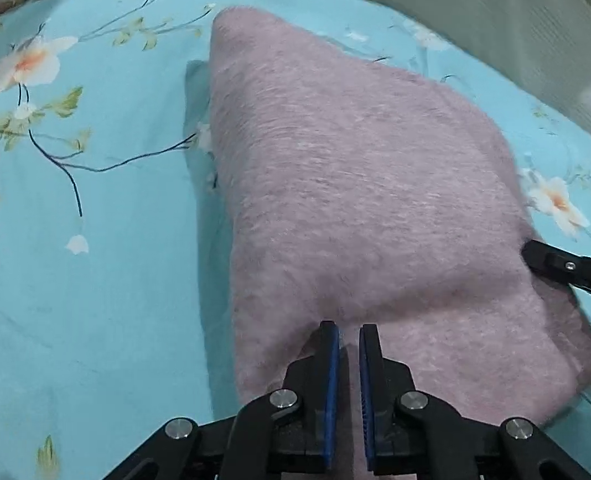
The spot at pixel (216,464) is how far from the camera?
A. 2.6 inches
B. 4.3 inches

A. 2.6 inches

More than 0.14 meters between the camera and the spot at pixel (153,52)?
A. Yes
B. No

A. Yes

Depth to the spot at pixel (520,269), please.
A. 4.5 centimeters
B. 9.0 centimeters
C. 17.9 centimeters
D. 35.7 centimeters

C. 17.9 centimeters

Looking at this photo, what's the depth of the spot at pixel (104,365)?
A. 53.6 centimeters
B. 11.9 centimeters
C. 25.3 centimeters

B. 11.9 centimeters

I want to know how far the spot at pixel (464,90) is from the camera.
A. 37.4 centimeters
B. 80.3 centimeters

A. 37.4 centimeters

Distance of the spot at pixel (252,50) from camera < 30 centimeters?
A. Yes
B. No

A. Yes

